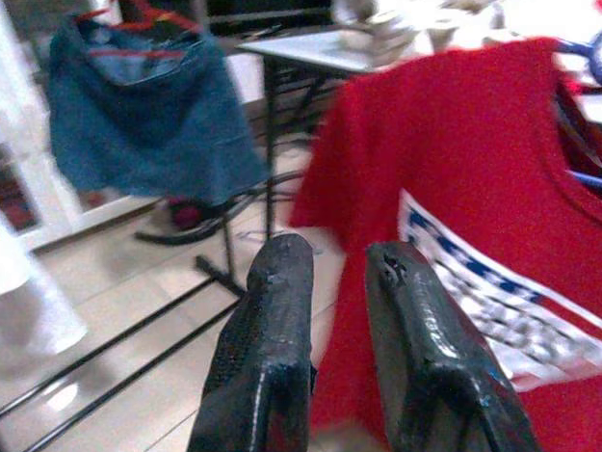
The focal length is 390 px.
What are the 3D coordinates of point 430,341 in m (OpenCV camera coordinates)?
(0.021, 0.019, 0.062)

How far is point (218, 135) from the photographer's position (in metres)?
0.781

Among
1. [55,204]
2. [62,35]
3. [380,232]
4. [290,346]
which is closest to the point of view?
[290,346]

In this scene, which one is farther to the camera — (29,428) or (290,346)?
(29,428)

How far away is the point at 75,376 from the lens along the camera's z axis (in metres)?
0.904

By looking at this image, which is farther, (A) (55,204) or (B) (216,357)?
(A) (55,204)

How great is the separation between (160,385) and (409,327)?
3.092ft

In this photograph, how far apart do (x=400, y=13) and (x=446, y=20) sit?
0.282ft

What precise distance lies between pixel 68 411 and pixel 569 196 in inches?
38.82

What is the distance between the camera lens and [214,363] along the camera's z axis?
68 mm

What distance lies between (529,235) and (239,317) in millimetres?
301

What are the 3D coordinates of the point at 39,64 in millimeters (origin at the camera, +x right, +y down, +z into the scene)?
(-728, -450, 1084)

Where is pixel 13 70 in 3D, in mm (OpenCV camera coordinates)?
(-743, -402, 1012)

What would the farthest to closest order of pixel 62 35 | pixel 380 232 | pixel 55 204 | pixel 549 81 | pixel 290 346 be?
1. pixel 55 204
2. pixel 62 35
3. pixel 380 232
4. pixel 549 81
5. pixel 290 346

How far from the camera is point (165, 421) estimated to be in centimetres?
82.0

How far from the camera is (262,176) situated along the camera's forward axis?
0.861 meters

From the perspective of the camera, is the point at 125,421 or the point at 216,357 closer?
the point at 216,357

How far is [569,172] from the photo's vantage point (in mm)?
273

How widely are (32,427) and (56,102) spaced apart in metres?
0.661

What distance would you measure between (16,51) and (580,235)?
127.0 cm

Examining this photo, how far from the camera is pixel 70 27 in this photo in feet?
2.089

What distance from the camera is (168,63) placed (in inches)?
27.71

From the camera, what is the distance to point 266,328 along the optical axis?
65 mm
